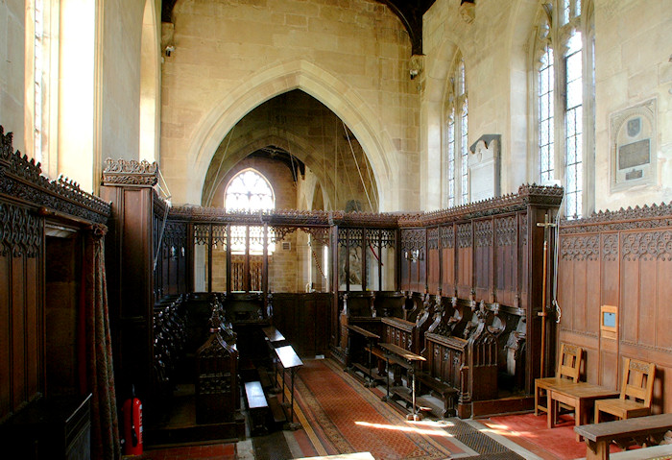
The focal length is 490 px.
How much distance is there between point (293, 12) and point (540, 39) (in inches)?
208

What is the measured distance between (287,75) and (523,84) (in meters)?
5.05

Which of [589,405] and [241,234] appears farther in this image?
[241,234]

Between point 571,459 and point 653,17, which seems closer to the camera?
point 571,459

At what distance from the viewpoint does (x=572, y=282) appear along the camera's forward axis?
5.56 m

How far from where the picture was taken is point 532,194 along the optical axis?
5695mm

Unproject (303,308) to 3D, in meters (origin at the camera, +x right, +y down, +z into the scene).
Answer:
(-0.60, 1.47, 9.09)

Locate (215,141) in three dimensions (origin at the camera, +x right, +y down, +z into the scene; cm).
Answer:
(-255, -187, 1032)

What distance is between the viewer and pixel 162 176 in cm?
995

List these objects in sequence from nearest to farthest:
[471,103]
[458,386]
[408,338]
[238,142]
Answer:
[458,386] → [408,338] → [471,103] → [238,142]

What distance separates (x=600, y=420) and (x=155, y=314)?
183 inches

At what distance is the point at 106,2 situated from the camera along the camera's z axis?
539cm

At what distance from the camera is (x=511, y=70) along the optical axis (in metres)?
7.94

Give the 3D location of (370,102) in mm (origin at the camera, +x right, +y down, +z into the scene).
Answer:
(771, -2890, 11031)

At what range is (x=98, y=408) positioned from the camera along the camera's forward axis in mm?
3738

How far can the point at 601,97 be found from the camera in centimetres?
595

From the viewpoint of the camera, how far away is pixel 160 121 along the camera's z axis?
995 centimetres

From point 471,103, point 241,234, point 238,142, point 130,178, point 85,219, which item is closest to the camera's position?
point 85,219

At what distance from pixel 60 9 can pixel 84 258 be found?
2884 mm

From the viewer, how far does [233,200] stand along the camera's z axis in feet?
69.2

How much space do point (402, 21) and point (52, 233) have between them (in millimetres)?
9834

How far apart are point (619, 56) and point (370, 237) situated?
508cm

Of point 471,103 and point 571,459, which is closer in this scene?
point 571,459
